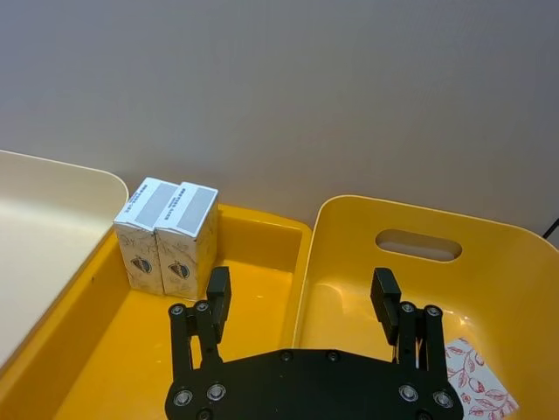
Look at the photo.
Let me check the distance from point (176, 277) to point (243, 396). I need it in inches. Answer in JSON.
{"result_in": 8.8}
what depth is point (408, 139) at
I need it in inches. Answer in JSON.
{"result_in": 10.4}
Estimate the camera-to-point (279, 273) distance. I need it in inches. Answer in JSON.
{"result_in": 14.8}
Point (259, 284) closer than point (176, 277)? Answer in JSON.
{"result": false}
